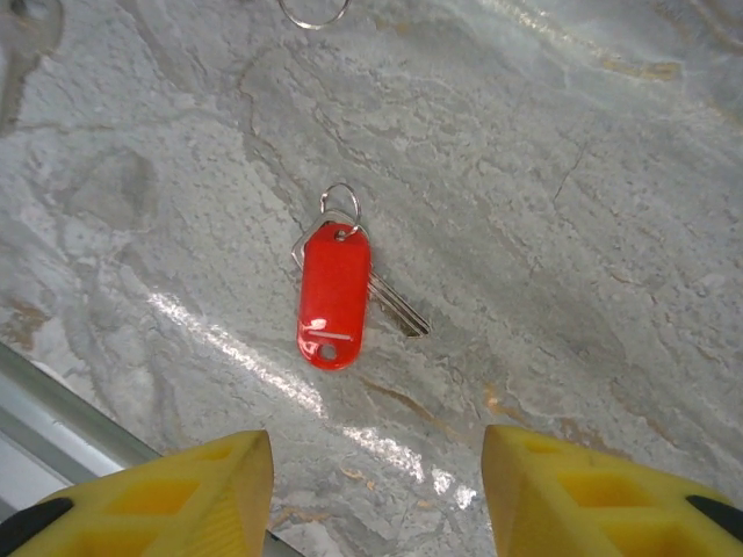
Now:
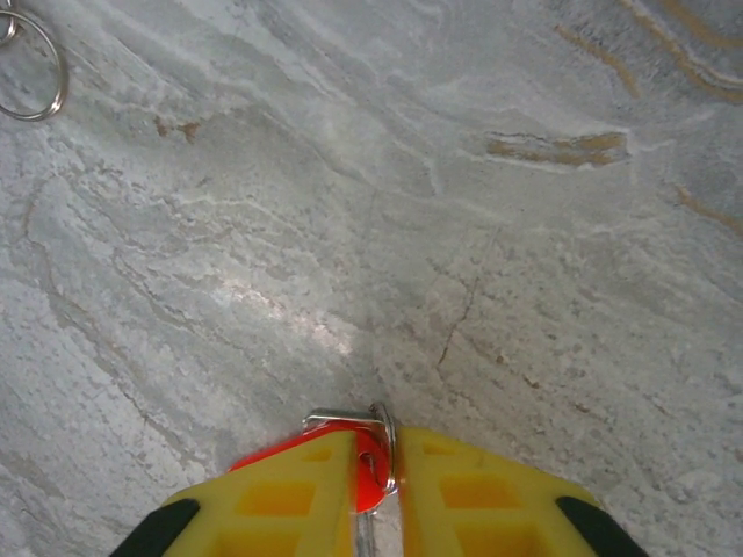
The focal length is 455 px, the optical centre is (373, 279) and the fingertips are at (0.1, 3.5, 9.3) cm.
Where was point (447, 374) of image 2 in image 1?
[559, 206]
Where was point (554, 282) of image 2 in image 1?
[633, 148]
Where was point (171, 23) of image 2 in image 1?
out of view
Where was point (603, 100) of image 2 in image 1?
[670, 44]
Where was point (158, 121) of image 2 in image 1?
[377, 19]
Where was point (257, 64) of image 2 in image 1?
out of view
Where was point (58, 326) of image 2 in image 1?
[245, 160]
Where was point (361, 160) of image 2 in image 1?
[520, 62]
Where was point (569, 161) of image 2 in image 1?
[648, 77]
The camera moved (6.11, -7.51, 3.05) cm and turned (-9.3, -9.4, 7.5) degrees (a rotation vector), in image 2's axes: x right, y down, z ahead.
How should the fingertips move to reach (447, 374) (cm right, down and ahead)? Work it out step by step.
Match in image 1: (559, 206)
Lens distortion: small
Corrected for the turn = (559, 206) rotated by (9.3, 9.4, -7.5) degrees = (647, 85)
Disparity in y = 85 - 374 = -289 px
Pixels from centre = 85 - 279 = -194 px
Depth = (focal length * move down - pixels from centre * move ahead) / disparity = (455 * (-7.51) - (-194) * 3.05) / (-289) = (-3417.05 - (-591.7)) / (-289) = -2825.35 / (-289) = 9.8 cm
Right of the camera = (x - centre x) * depth / focal length = (447 - 373) * 9.8 / 455 = 1.6 cm
Down from the camera = (y - centre y) * depth / focal length = (374 - 279) * 9.8 / 455 = 2.0 cm
Offset = (right, down, depth) - fingertips = (1.6, 2.0, 9.8) - (0.1, 3.5, 9.3) = (1.5, -1.5, 0.5) cm
Would closing now pinch that exact spot? maybe
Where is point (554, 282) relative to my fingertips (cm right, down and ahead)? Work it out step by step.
Match in image 1: (633, 148)
Lens distortion: small
Corrected for the turn = (633, 148) rotated by (9.3, 9.4, -7.5) degrees = (739, -5)
Disparity in y = -5 - 282 = -287 px
Pixels from centre = -5 - 279 = -284 px
Depth = (focal length * move down - pixels from centre * move ahead) / disparity = (455 * (-7.51) - (-284) * 3.05) / (-287) = (-3417.05 - (-866.2)) / (-287) = -2550.85 / (-287) = 8.9 cm
Right of the camera = (x - centre x) * depth / focal length = (554 - 373) * 8.9 / 455 = 3.5 cm
Down from the camera = (y - centre y) * depth / focal length = (282 - 279) * 8.9 / 455 = 0.1 cm
Offset = (right, down, depth) - fingertips = (3.5, 0.1, 8.9) - (0.1, 3.5, 9.3) = (3.4, -3.4, -0.4) cm
Would closing now pinch that exact spot? no
